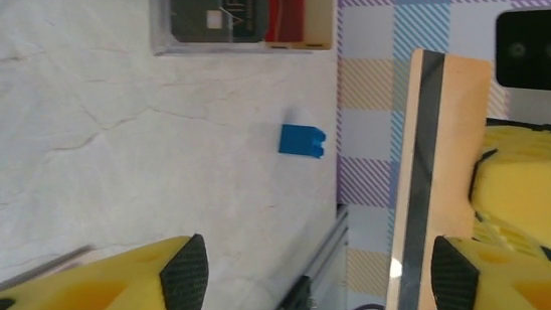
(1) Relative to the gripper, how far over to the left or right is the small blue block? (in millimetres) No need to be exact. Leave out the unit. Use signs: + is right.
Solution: -17
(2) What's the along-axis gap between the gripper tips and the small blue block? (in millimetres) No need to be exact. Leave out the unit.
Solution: 298
